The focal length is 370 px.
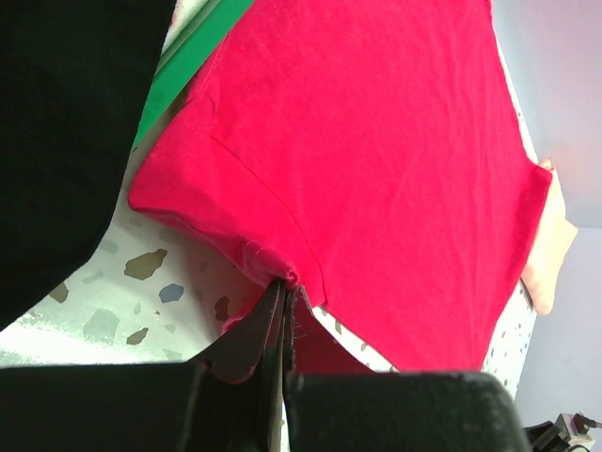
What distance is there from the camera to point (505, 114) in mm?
568

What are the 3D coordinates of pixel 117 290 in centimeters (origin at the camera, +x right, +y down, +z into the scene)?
(-10.8, 3.5, 20.7)

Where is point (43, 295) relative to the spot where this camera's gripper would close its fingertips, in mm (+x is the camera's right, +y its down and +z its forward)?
(-78, -3, -30)

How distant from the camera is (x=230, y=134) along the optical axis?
0.24 metres

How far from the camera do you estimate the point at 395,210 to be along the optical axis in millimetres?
386

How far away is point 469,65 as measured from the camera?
18.58 inches

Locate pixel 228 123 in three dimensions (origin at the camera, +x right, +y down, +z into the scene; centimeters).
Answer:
(-5.2, -7.0, 24.2)

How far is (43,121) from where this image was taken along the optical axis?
122 millimetres

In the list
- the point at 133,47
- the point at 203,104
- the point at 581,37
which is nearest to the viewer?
the point at 133,47

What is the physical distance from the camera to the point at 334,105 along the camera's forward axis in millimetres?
310

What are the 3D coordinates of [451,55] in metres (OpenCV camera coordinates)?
(0.173, -0.209, 0.437)

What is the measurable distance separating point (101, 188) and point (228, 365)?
0.10m

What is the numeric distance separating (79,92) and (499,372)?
76.9cm

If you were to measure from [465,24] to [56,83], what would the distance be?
0.48 metres

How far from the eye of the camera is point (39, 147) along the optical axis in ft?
0.40

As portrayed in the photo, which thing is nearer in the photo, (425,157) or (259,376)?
(259,376)

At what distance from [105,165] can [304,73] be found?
0.19 metres

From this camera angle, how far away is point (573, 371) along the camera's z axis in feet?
2.50

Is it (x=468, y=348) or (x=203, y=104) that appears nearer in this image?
(x=203, y=104)

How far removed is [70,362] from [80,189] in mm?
116

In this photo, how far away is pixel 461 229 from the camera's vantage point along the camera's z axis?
49.8 cm

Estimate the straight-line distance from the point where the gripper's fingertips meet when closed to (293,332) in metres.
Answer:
0.06

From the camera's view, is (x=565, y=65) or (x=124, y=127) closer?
(x=124, y=127)

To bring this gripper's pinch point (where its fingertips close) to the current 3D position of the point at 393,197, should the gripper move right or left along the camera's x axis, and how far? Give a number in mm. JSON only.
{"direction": "right", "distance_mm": 98}

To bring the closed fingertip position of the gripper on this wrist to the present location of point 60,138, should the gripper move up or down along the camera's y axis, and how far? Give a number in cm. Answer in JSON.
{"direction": "up", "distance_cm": 5.6}

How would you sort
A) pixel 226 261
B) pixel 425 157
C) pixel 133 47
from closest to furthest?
pixel 133 47 < pixel 226 261 < pixel 425 157

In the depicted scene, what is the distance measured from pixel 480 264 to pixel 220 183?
0.45 meters
